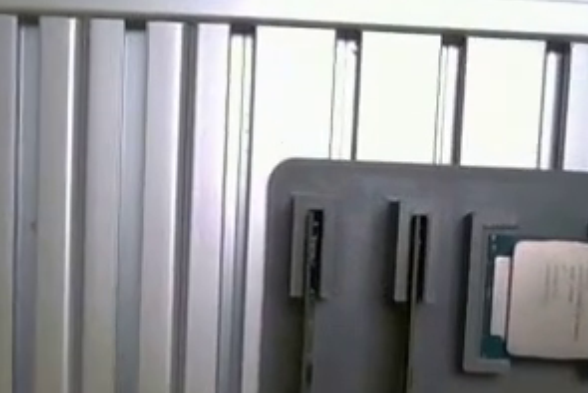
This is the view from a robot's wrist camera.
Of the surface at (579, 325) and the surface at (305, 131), the surface at (579, 325) is higher.
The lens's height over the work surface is 12 in.
